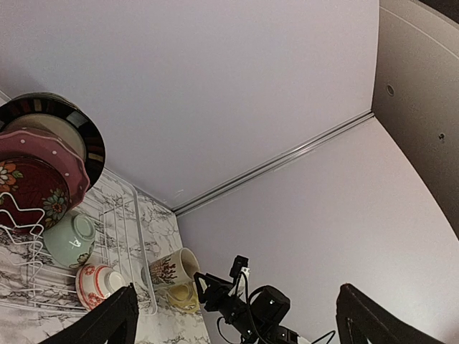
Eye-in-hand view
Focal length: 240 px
Question: Splitting the image down the middle, would the right piece hold less or more of the dish rack at x=36, y=283 than the left piece?
[A] less [B] more
Answer: [A]

Question: Is the pink dotted plate at x=27, y=141's pixel x-coordinate greater than half the image width?
[A] yes [B] no
Answer: [B]

